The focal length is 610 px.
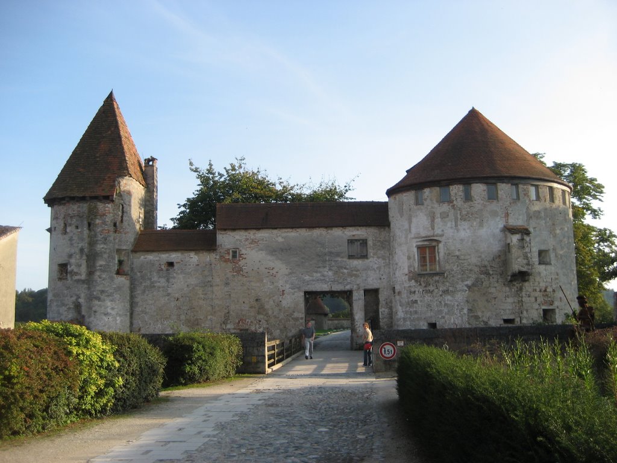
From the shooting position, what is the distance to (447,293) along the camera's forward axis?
30344 mm

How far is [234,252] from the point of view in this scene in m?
33.9

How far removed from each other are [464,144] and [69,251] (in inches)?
864

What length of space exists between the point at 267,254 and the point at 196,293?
4.41 m

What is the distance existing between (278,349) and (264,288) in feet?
29.4

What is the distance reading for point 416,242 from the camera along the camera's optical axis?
31516mm

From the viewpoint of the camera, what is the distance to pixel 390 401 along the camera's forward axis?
13906 millimetres

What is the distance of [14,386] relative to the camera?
9234 millimetres

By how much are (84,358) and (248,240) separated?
75.3 feet

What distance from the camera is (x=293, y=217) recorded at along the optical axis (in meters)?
34.4

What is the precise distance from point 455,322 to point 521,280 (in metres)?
3.86

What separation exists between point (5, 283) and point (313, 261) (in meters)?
20.4

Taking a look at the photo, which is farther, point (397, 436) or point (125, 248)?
point (125, 248)

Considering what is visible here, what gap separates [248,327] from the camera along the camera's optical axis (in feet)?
109

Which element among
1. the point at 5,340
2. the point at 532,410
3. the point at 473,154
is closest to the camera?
the point at 532,410

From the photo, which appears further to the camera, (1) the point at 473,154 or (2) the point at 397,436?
(1) the point at 473,154

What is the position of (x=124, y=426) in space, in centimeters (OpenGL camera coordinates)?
(-326, -346, -1088)

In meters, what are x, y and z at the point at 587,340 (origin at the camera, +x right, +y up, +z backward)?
(6.77, -2.65, -14.88)

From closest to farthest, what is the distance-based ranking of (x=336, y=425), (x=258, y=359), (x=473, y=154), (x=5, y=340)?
(x=5, y=340) < (x=336, y=425) < (x=258, y=359) < (x=473, y=154)

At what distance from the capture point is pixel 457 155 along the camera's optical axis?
31859 mm

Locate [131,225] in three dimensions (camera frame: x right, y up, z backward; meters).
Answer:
(-9.92, 0.32, -34.31)

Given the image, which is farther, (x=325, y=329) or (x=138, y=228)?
(x=325, y=329)

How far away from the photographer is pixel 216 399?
14508 millimetres
